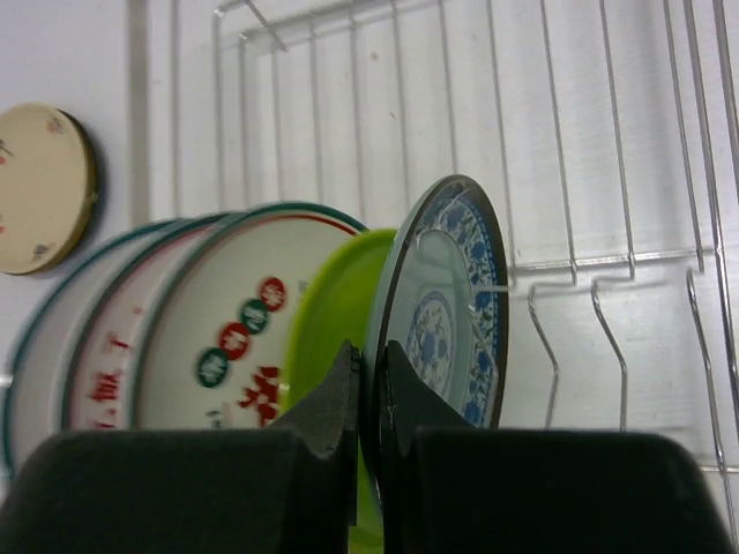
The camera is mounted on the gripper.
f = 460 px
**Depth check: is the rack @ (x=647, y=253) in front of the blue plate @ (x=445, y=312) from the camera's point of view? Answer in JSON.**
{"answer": false}

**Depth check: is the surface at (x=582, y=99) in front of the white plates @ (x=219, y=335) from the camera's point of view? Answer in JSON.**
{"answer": false}

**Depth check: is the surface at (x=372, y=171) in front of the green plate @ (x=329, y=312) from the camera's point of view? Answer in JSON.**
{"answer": false}

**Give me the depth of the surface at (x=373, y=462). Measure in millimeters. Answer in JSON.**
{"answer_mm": 115}

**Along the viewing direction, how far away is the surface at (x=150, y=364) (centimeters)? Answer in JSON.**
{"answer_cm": 16.7}

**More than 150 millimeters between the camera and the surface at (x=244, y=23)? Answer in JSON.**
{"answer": true}

